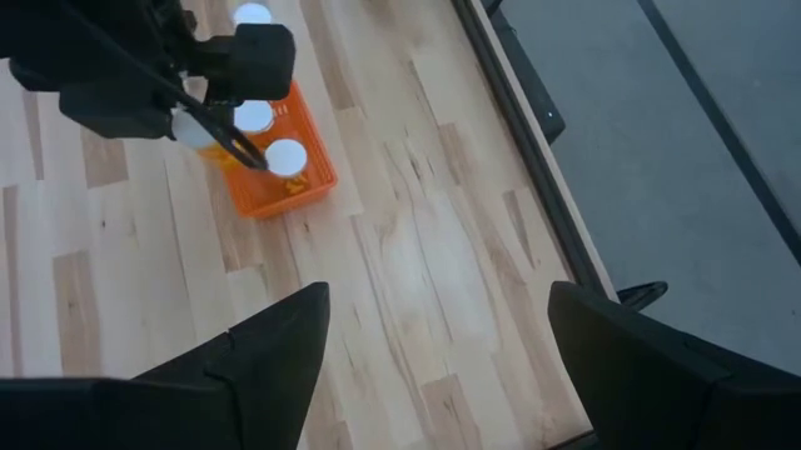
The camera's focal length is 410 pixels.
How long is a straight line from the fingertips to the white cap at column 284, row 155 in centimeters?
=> About 37.4 cm
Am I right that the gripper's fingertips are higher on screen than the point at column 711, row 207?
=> No
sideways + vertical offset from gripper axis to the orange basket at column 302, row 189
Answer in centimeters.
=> 12.9 cm to the left, 7.1 cm down
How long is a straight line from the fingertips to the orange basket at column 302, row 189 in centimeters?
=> About 40.1 cm
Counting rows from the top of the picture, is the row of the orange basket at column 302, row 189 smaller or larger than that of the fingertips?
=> Smaller
